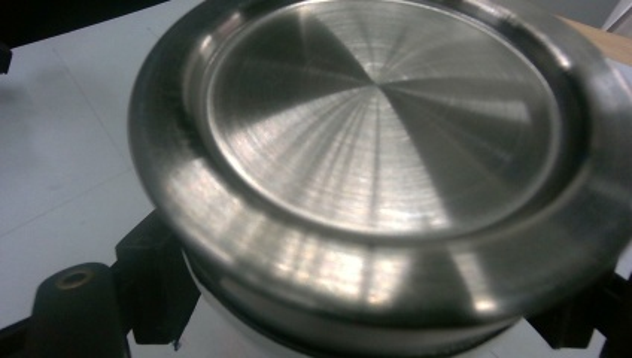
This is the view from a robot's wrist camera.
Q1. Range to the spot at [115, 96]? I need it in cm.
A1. 29.5

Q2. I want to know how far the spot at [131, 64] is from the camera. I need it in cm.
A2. 32.5

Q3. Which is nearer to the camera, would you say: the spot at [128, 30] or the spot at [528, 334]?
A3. spot at [528, 334]

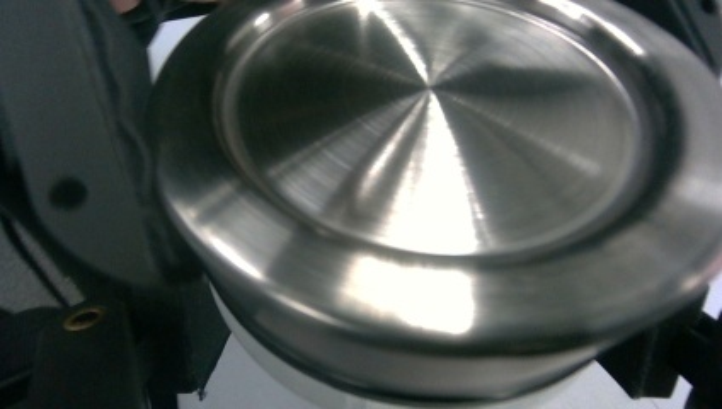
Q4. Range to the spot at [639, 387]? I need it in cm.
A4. 7.8

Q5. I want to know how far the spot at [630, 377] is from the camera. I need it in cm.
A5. 7.8

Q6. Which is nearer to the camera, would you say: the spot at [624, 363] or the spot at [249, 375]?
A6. spot at [624, 363]

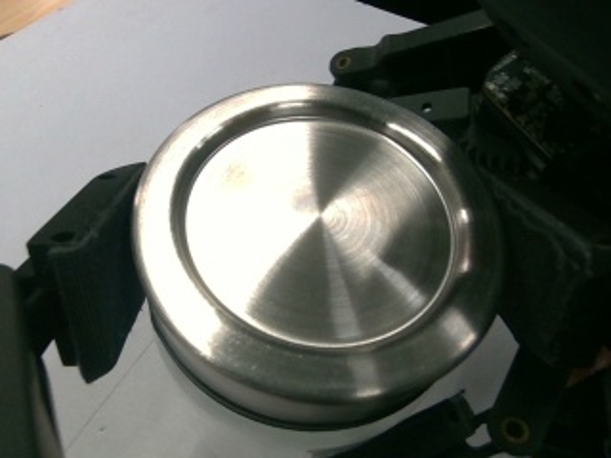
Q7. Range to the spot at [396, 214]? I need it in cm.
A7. 8.3

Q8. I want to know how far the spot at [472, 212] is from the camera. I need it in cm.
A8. 8.4

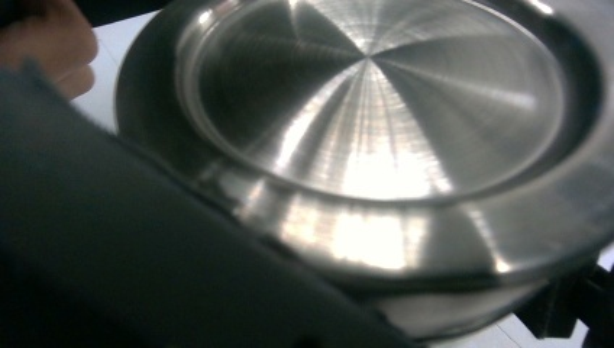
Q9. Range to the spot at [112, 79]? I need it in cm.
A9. 31.2

